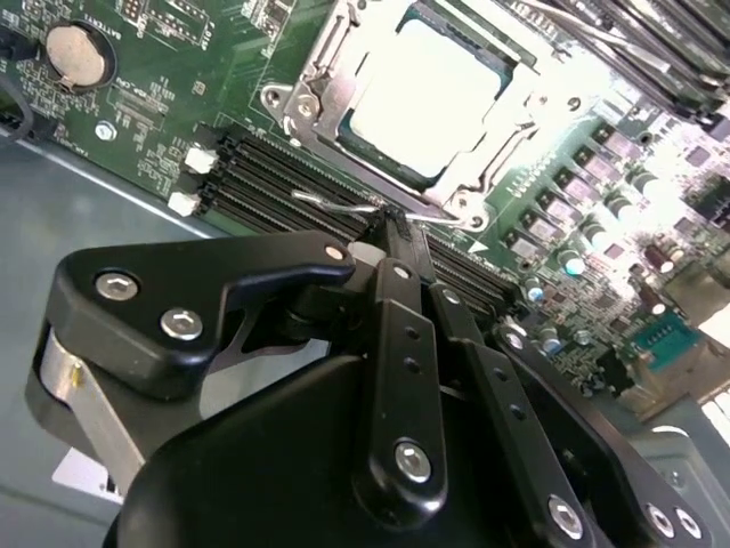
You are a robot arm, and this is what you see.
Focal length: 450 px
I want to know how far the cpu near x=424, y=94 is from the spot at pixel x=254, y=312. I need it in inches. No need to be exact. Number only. 4
